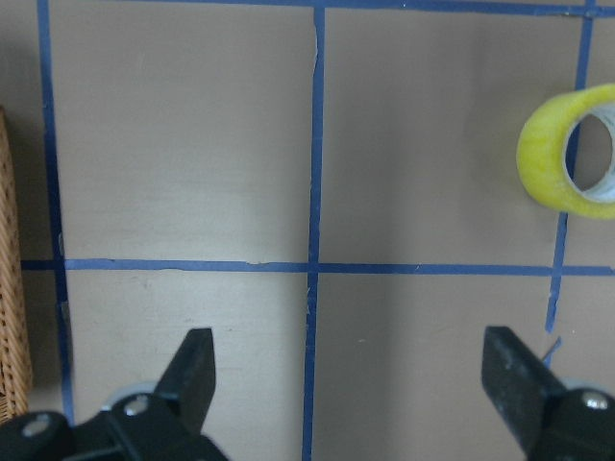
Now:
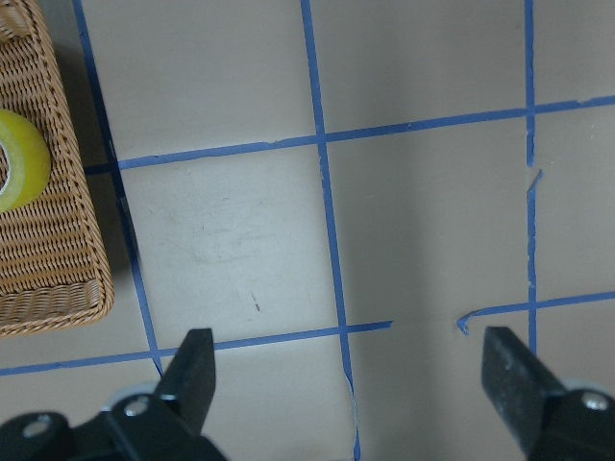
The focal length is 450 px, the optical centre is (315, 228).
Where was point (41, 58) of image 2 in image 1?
out of view
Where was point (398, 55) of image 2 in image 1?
[416, 188]
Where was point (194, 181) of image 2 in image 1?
[154, 295]
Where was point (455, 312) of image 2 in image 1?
out of view
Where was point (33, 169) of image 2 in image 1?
out of view
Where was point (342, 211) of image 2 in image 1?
[325, 353]
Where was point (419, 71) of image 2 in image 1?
[438, 210]
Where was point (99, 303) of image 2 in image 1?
hidden
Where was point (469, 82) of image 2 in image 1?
[493, 230]
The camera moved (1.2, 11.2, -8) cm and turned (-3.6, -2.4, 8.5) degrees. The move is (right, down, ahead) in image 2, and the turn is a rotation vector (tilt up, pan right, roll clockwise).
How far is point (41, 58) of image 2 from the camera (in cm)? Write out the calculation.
Match in image 1: out of view, so can't triangulate
Estimated depth ≈ 42.9 cm
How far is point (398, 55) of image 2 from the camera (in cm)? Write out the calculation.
Match in image 1: (416, 188)
Lens distortion: small
Without the rotation = (416, 188) rotated by (3.6, 2.4, -8.5) degrees = (428, 143)
Shift in y = 143 − 55 = 88 px
Pixels from centre = 143 − 228 = -85 px
Depth = (focal length × move down − pixels from centre × move ahead) / shift = (450 × 11.2 − (-85) × (-8)) / 88 = (5040 − 680) / 88 = 4360 / 88 = 49.5 cm
